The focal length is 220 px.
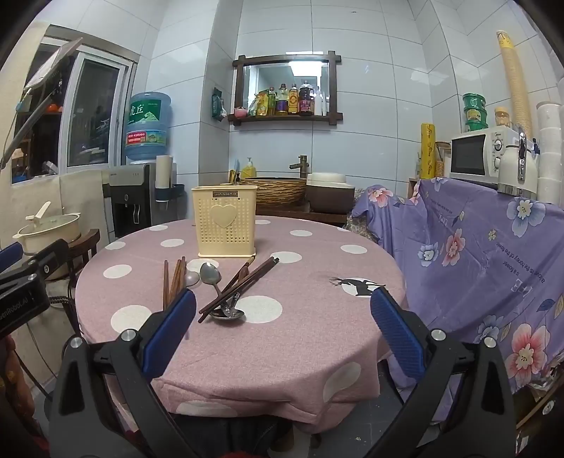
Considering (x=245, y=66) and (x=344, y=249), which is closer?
(x=344, y=249)

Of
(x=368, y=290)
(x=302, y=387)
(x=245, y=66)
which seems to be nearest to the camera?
(x=302, y=387)

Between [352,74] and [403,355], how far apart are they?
1.64 meters

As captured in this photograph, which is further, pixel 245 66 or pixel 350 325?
pixel 245 66

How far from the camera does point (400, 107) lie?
1172 millimetres

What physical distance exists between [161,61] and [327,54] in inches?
46.11

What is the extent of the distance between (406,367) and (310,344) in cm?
18.7

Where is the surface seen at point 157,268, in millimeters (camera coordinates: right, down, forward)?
(-262, 85, 397)

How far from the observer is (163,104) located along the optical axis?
0.93 m

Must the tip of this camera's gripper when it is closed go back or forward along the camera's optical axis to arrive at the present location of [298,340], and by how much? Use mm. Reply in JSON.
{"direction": "forward", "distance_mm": 108}

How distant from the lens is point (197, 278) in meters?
0.37

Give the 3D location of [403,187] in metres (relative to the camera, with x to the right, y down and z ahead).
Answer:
(0.837, -0.280, 1.322)

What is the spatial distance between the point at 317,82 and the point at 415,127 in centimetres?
75.8

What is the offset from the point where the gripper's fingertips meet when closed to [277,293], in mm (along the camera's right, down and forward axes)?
(-9, 70, 215)

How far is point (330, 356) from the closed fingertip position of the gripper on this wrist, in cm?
14.4

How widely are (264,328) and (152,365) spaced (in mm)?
217

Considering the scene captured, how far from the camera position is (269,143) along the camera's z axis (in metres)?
1.41

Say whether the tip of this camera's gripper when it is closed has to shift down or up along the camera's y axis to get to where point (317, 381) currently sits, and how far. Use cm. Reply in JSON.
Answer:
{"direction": "down", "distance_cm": 12.4}

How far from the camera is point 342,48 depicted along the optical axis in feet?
3.67

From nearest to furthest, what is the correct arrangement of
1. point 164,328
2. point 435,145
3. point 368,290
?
point 164,328
point 368,290
point 435,145

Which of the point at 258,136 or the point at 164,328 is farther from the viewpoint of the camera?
the point at 258,136

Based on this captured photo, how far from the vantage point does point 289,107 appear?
124.7cm

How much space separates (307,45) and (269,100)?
57.5 cm

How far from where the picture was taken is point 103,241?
3.081ft

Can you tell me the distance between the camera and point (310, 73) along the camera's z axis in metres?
1.24

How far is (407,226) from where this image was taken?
2.956ft

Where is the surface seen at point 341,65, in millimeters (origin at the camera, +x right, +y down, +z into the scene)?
(413, -1144, 1169)
